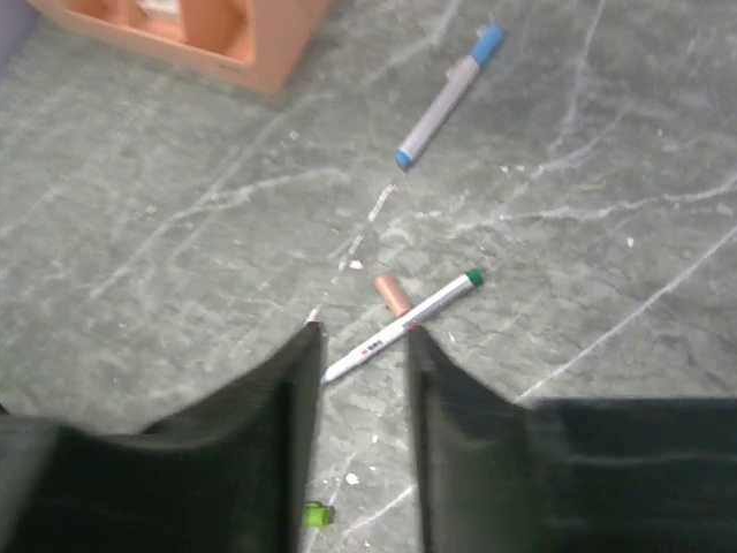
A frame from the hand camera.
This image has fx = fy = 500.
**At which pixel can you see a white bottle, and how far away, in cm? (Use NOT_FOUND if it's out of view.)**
NOT_FOUND

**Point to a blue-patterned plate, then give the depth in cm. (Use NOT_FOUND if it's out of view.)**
NOT_FOUND

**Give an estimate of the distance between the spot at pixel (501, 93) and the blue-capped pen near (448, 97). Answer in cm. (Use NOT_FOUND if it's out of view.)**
3.8 cm.

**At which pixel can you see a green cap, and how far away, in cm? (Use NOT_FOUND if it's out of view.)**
(318, 515), 31.2 cm

